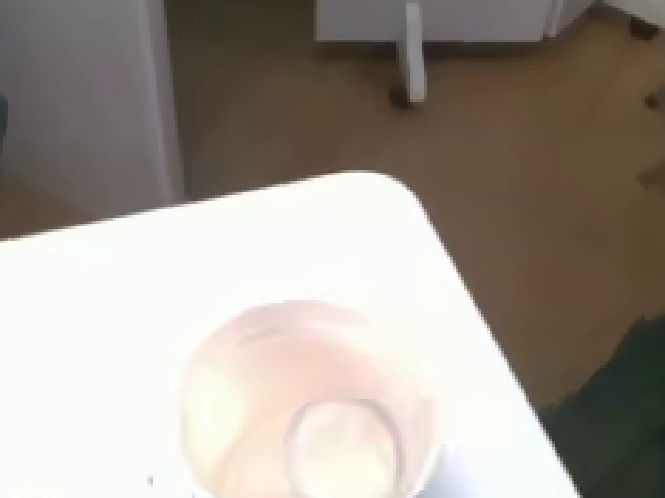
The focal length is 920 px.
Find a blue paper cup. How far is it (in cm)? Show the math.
Position in the image: (312, 420)
Opposite edges: (196, 493), (438, 412)
Apparent size = √((438 − 196)² + (493 − 412)²) = 255 px
True size ≈ 6.7 cm
Distance from the camera = focal length × true size / apparent size = 920 × 6.7 / 255 = 24.2 cm
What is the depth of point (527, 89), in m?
1.54
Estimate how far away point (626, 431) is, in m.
0.97
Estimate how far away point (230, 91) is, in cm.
154.5
